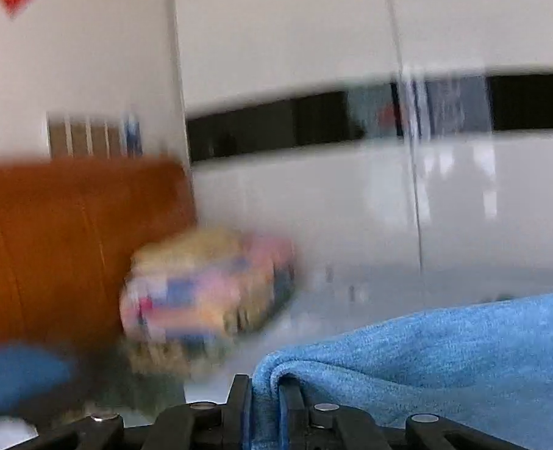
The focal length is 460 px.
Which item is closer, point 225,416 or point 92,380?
point 225,416

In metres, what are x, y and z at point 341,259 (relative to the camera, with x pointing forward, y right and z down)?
(2.032, 0.290, 0.154)

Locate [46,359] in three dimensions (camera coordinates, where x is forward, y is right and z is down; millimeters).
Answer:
(896, -516, 289)

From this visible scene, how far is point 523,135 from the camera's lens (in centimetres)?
170.6

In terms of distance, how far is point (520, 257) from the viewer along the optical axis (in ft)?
5.793

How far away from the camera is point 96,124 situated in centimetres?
162.4

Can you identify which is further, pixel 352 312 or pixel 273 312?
pixel 273 312

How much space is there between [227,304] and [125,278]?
0.410 m

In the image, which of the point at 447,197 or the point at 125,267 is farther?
the point at 447,197

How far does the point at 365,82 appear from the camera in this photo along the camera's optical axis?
1.907m

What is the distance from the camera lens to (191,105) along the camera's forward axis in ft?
7.220

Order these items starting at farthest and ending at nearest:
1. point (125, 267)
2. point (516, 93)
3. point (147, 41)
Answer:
1. point (147, 41)
2. point (516, 93)
3. point (125, 267)

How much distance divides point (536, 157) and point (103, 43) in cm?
185.8

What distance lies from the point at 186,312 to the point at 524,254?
55.66 inches

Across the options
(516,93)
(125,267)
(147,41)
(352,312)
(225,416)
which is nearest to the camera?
(225,416)

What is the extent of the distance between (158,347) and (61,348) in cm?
35.0

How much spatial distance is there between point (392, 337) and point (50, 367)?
94.3 centimetres

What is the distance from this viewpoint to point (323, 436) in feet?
0.318

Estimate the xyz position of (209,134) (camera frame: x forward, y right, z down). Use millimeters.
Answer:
(2187, -325, -447)

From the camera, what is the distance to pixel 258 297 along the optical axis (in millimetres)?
1395

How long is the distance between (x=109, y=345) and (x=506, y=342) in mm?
1345

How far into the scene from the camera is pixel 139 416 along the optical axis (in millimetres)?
881

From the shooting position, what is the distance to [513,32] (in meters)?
1.651
